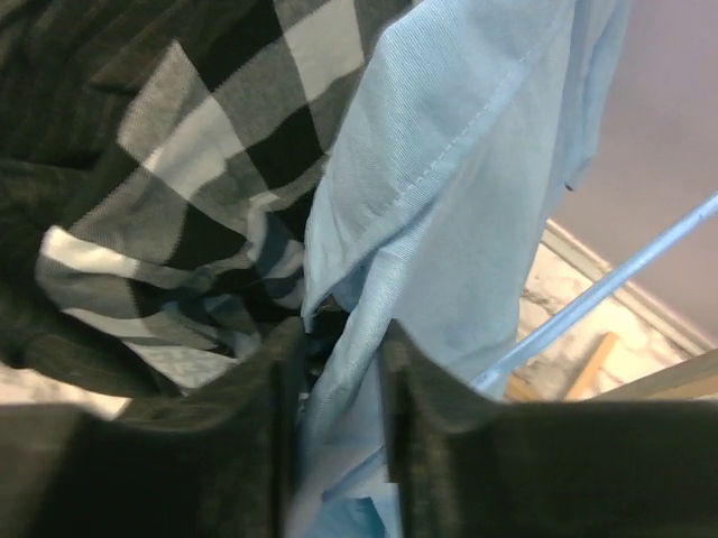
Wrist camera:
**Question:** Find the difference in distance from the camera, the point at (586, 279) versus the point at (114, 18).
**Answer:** about 0.409 meters

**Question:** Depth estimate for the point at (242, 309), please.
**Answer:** about 0.348 meters

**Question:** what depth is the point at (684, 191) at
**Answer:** about 0.452 meters

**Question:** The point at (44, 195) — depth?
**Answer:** about 0.203 meters

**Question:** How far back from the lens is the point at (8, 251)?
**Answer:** about 0.216 meters

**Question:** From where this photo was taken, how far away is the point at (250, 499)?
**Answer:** about 0.068 meters

